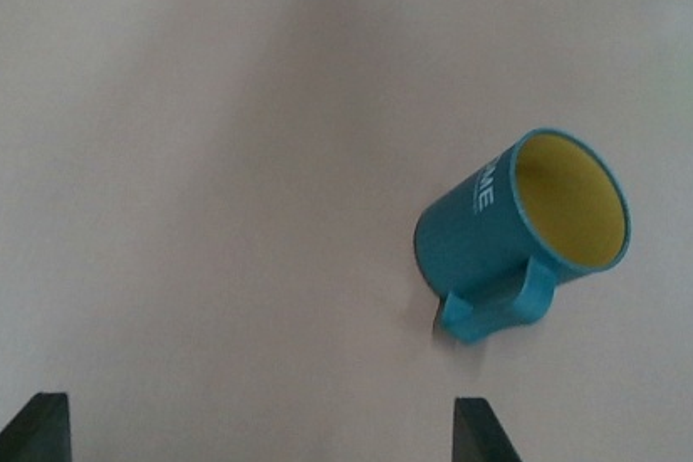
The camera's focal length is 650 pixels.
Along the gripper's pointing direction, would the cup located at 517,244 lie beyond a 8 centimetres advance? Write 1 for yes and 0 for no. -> 1
